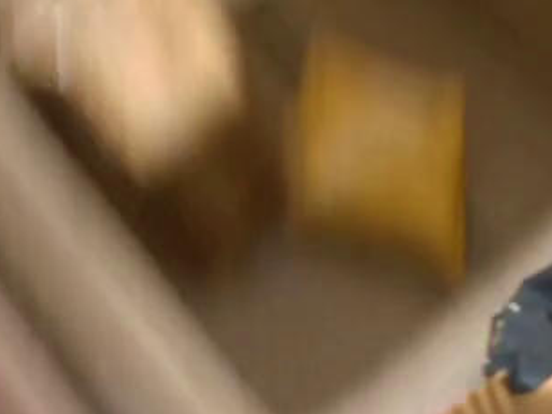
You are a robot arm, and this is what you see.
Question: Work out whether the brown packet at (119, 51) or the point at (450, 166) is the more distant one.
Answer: point at (450, 166)

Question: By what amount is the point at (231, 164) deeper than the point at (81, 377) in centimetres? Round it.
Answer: 19

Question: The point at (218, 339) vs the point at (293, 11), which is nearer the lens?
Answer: point at (218, 339)

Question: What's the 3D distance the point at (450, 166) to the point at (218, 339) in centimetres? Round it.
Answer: 13

